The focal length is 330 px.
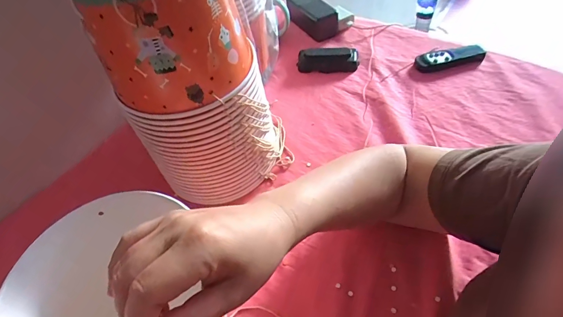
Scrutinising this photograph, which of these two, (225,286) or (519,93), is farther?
(519,93)

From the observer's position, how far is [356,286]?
14.23 inches

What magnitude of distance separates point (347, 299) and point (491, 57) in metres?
0.497

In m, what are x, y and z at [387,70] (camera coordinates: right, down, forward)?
(0.187, -0.155, 0.589)

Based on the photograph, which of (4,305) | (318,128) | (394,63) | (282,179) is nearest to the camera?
(4,305)

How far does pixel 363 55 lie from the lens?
2.033 feet

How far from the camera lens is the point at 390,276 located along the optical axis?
0.367 metres

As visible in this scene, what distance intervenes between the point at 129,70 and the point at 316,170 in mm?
193

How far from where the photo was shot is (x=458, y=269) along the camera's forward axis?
0.362 meters

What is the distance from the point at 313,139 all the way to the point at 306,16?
29.0 centimetres

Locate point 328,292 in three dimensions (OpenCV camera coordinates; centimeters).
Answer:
(5.1, 14.3, 36.0)

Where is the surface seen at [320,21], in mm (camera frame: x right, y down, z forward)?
(77, -271, 664)

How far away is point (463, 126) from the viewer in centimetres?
49.4

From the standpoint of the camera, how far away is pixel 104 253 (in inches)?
12.69

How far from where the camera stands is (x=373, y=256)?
375 mm

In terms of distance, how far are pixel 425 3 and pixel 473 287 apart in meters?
1.250

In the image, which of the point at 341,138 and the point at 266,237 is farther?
the point at 341,138

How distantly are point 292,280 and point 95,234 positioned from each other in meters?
0.205

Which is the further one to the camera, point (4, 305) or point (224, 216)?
point (4, 305)

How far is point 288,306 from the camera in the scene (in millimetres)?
357

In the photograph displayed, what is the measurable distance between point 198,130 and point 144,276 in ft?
0.688

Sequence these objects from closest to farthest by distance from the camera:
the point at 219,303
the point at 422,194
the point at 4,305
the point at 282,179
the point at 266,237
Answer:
the point at 219,303 < the point at 266,237 < the point at 4,305 < the point at 422,194 < the point at 282,179

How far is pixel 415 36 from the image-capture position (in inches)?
25.30
